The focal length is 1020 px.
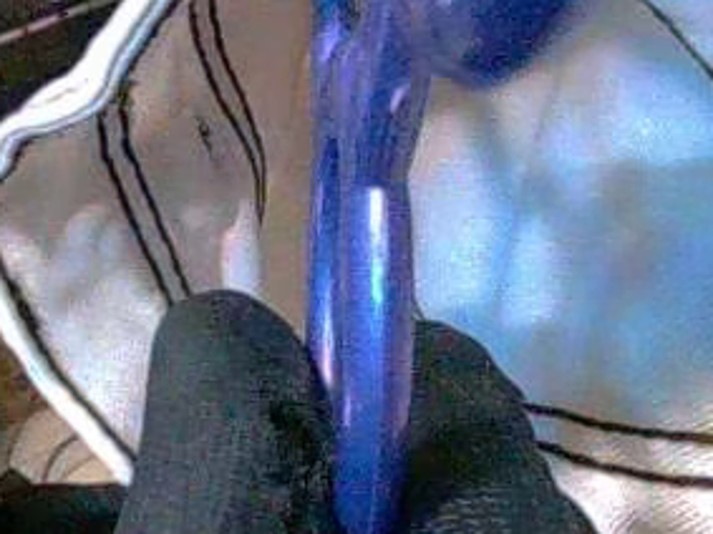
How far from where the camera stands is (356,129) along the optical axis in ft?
0.227

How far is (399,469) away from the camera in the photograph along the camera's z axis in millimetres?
70

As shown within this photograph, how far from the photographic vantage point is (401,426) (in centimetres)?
7.0

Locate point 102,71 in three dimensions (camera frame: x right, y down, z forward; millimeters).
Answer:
(-27, -21, 107)

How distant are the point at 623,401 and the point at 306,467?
0.091 metres

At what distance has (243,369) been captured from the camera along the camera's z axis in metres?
0.075

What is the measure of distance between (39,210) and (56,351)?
22mm

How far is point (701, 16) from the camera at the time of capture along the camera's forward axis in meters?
0.104

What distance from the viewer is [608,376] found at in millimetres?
149

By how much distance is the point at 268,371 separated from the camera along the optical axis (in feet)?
0.247

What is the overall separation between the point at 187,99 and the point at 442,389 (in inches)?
2.87

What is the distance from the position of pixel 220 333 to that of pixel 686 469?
0.089m

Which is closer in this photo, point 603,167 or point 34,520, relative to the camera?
point 603,167

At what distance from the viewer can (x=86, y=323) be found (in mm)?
143

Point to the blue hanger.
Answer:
[361, 180]

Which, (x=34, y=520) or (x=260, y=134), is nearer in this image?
(x=260, y=134)

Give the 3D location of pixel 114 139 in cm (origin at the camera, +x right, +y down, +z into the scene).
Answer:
(-3.2, -1.7, 13.5)
